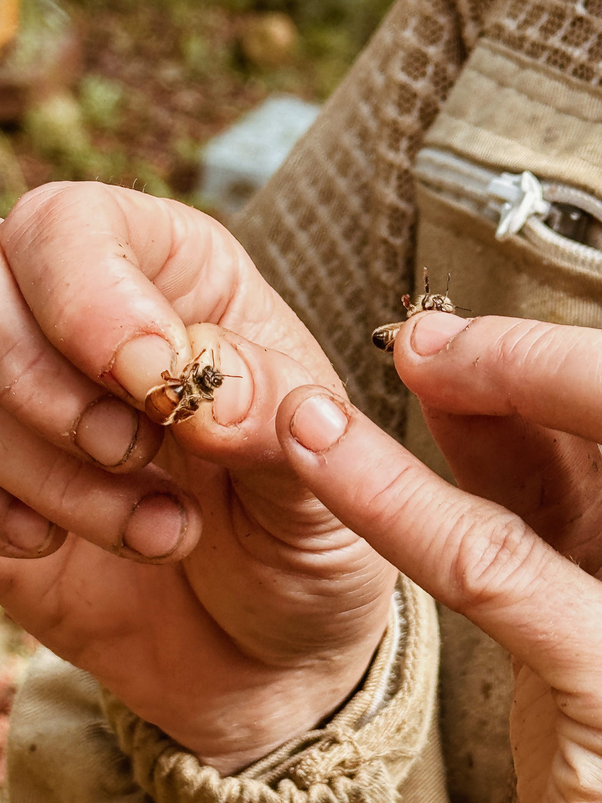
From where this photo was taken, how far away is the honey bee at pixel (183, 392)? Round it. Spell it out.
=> fifteen centimetres
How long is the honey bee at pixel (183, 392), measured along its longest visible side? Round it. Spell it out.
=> one centimetre
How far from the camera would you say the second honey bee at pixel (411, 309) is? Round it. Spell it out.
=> nineteen centimetres
